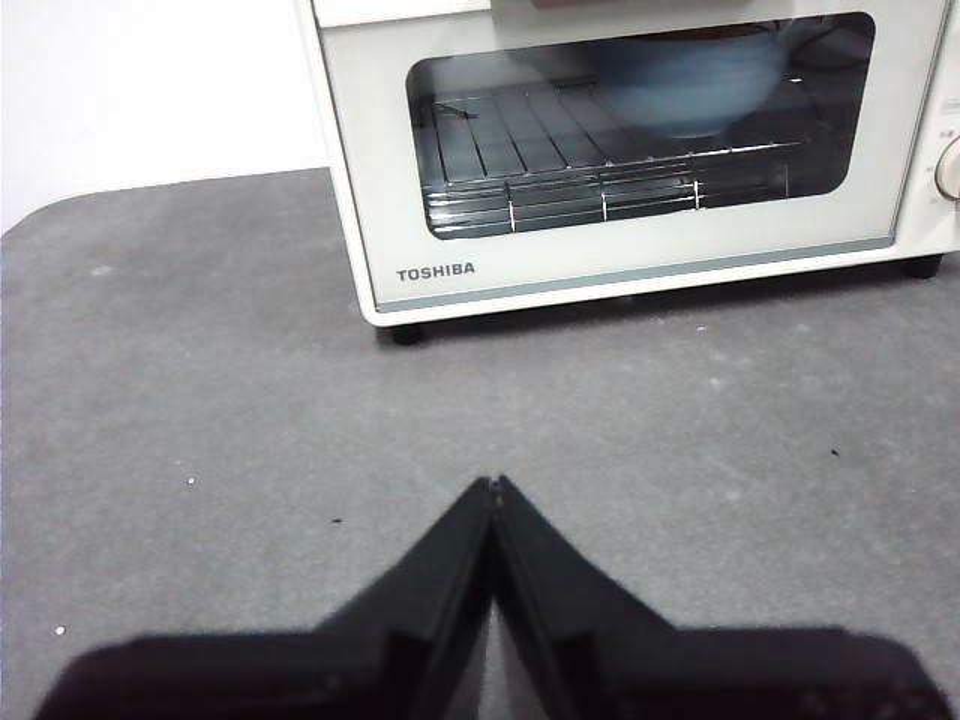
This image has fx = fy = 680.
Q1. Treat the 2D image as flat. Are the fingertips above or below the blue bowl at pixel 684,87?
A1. below

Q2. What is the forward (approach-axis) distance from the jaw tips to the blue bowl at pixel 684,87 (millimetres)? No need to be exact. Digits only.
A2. 247

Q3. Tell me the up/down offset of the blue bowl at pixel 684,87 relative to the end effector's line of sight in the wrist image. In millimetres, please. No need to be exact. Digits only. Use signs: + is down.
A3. -79

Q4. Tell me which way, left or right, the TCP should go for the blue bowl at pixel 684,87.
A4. right

